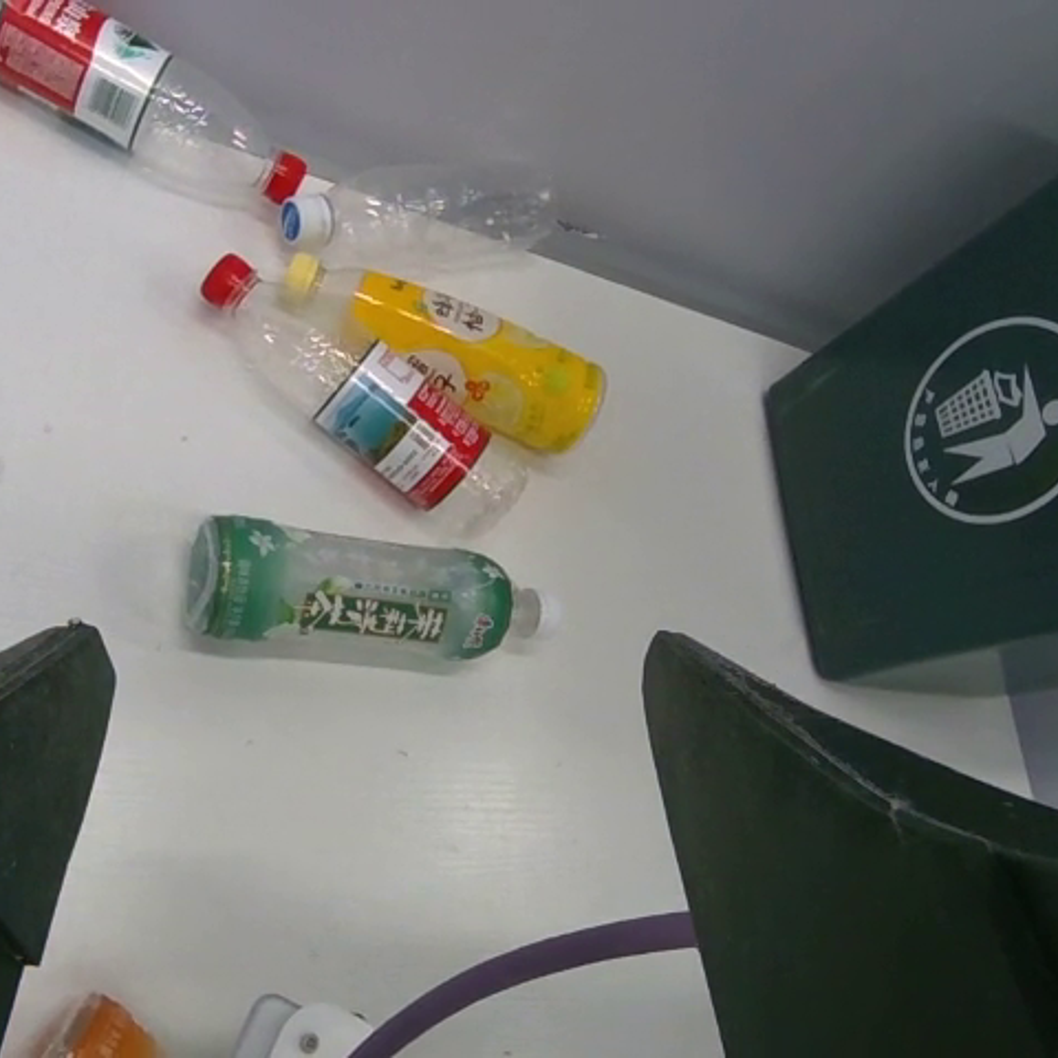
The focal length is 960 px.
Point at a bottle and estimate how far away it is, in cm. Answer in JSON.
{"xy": [393, 419], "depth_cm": 56.0}
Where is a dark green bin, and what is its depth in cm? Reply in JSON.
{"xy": [1048, 435], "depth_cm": 57.2}
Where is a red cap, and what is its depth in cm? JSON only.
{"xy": [289, 166], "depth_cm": 60.4}
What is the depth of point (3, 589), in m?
0.481
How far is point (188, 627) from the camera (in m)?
0.498
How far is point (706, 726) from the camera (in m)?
0.120
